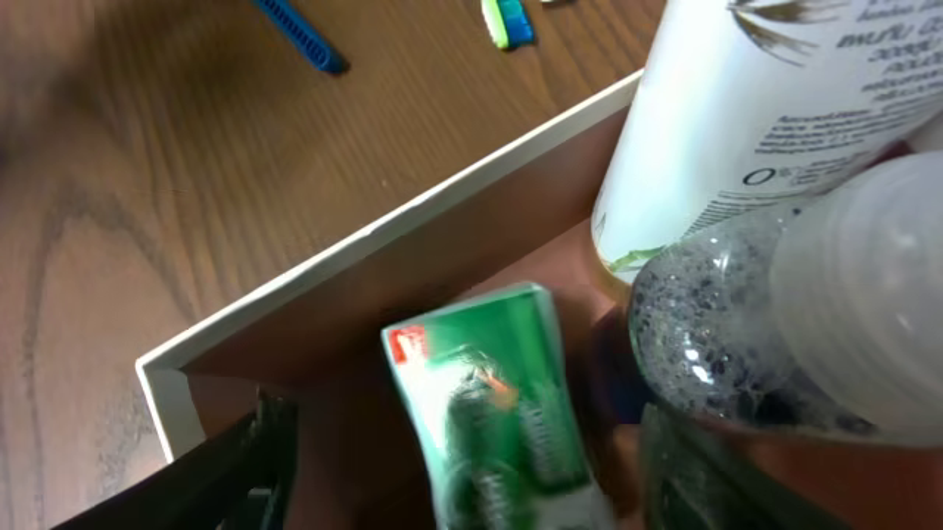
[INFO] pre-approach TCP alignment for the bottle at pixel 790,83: 44 millimetres right, 67 millimetres up.
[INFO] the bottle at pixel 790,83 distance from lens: 64 millimetres.
